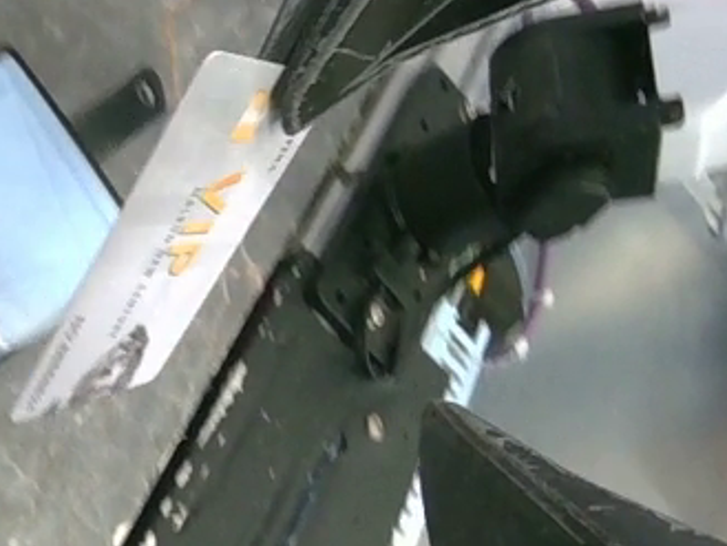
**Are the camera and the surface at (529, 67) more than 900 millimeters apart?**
no

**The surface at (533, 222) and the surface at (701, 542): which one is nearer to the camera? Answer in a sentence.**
That would be the surface at (701, 542).

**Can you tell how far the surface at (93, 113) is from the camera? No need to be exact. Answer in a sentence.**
Its depth is about 407 millimeters.

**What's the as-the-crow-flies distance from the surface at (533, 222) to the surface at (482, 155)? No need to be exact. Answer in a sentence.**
It's about 46 millimeters.

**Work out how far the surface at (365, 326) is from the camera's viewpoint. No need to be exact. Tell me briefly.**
477 millimeters.

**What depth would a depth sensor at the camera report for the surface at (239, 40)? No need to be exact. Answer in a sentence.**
The depth is 491 millimeters.

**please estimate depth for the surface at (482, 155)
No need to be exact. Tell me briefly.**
Close to 489 millimeters.

